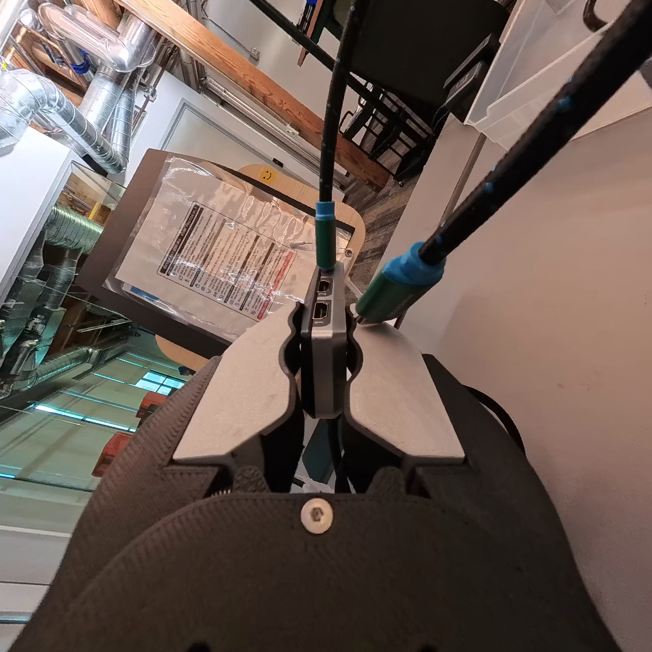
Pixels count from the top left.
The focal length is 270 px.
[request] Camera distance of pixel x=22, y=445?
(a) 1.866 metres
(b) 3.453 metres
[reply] (b) 3.453 metres
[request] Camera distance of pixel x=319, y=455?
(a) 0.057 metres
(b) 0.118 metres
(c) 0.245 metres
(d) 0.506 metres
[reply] (d) 0.506 metres
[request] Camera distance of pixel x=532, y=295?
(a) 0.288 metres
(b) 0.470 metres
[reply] (a) 0.288 metres
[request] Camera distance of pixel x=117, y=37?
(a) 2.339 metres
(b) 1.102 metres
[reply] (a) 2.339 metres
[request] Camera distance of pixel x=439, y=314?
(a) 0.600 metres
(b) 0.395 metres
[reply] (b) 0.395 metres
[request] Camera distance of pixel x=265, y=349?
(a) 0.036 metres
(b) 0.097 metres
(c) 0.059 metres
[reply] (b) 0.097 metres
